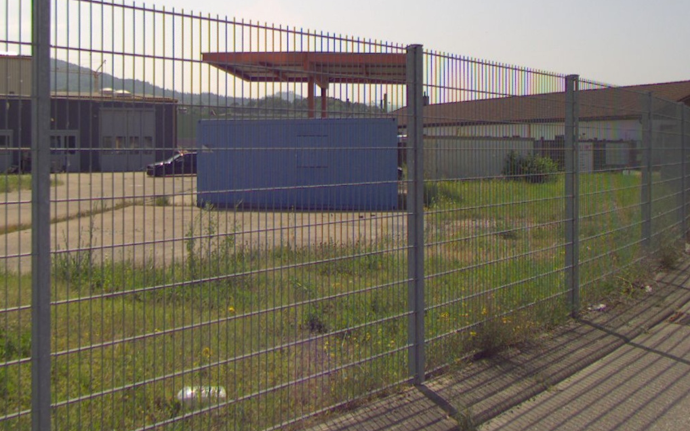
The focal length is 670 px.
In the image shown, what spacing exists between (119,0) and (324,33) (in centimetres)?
134

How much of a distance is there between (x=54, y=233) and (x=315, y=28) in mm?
11475

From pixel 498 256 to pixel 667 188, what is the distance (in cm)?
227

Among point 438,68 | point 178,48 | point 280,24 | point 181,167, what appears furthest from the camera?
point 181,167

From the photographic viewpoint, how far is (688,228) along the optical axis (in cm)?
1059

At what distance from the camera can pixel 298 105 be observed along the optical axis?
357 cm

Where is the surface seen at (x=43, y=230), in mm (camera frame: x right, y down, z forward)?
(-6506, 342, 13830)

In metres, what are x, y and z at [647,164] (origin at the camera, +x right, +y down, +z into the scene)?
(3.32, -0.58, 8.14)

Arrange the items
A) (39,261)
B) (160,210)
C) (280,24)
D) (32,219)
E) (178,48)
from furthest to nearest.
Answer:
(160,210) > (32,219) > (39,261) > (280,24) > (178,48)

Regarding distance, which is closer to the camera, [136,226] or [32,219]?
[136,226]

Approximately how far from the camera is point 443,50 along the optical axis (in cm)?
445

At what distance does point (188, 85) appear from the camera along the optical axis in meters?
2.99

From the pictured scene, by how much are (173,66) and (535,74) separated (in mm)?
3542

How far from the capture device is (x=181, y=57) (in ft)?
9.55

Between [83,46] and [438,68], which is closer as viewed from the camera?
[83,46]

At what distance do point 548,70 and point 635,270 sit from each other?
114 inches

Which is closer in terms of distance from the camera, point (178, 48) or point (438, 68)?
point (178, 48)

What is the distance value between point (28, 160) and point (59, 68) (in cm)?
4602

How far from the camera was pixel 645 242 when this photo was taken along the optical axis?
8430mm

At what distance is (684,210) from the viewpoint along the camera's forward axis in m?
10.4

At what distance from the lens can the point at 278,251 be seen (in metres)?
10.5

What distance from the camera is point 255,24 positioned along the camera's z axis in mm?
3393

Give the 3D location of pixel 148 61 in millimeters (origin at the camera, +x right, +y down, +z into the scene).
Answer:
(-874, -655, 2857)
